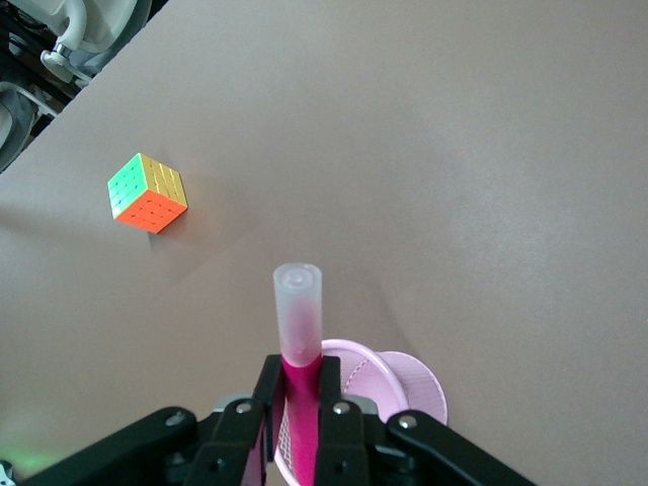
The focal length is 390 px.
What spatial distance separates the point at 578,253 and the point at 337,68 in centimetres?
29.0

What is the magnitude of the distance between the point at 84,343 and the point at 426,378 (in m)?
0.445

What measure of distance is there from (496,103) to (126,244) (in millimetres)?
461

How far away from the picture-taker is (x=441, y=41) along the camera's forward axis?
0.357m

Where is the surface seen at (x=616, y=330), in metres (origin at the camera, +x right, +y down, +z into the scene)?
(0.180, 0.052, 0.242)

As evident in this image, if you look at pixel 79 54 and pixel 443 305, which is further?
pixel 79 54

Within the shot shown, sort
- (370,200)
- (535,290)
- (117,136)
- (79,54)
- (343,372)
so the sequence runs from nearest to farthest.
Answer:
(343,372)
(535,290)
(370,200)
(117,136)
(79,54)

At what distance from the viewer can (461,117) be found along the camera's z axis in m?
0.329

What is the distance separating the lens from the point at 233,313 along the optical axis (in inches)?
15.55

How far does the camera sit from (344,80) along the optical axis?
1.319 feet

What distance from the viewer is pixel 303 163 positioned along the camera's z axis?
0.400m

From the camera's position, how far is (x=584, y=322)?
9.86 inches

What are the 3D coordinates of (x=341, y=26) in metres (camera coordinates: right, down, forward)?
(0.016, -0.240, 0.424)

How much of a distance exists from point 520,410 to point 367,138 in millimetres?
255

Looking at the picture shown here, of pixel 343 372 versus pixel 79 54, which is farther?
pixel 79 54

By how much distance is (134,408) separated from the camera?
42.8 cm

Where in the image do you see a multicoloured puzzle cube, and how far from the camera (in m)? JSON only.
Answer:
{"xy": [149, 191], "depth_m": 0.427}

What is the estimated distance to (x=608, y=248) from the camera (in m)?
0.255
